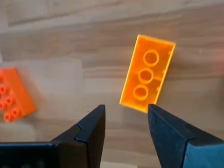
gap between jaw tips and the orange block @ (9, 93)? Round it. ~16 centimeters
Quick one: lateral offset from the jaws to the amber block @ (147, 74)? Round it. right by 2 centimeters
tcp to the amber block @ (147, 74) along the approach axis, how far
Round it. ~4 centimeters
